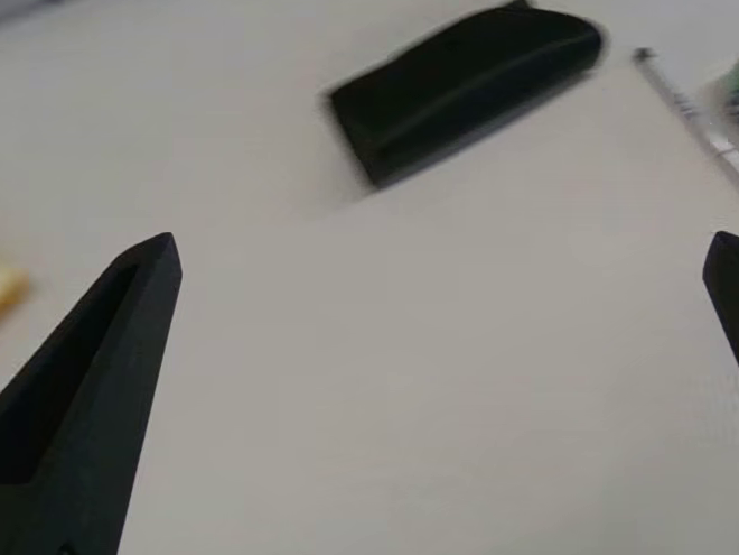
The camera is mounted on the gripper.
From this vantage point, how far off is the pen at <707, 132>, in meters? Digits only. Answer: 0.475
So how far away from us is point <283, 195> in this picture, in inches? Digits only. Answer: 17.3
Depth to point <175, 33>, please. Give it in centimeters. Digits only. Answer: 47.5
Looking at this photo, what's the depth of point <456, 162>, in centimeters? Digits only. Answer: 45.6
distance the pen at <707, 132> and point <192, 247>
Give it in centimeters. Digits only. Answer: 34.2
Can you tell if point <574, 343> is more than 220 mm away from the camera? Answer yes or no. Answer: Yes
